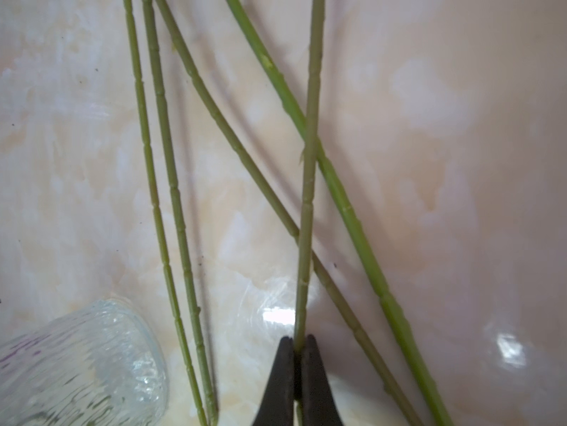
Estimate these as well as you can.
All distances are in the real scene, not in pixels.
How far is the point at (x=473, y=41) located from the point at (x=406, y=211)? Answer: That's roughly 4.7 cm.
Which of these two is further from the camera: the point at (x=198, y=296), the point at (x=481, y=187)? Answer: the point at (x=198, y=296)
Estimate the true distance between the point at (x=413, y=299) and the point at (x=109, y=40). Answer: Roughly 18.5 cm.
